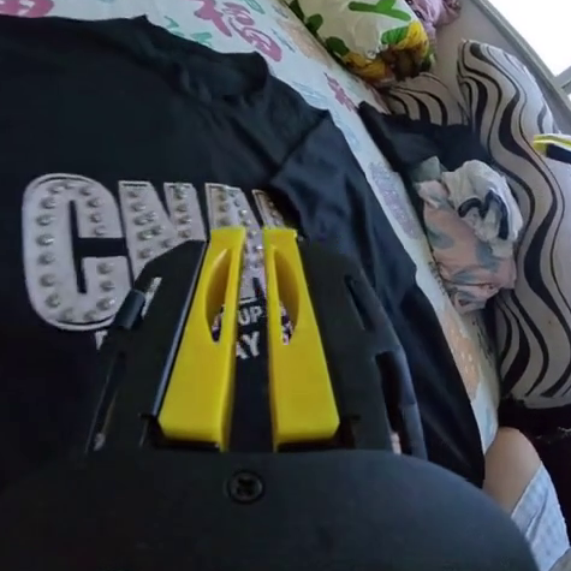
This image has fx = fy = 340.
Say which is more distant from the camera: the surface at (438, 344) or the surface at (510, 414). surface at (510, 414)
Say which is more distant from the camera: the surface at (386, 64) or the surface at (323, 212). surface at (386, 64)
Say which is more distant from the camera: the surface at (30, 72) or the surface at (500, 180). surface at (500, 180)
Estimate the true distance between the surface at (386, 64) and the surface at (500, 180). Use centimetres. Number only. 75.1
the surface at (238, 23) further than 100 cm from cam No
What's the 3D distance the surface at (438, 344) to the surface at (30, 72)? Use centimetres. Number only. 66.1
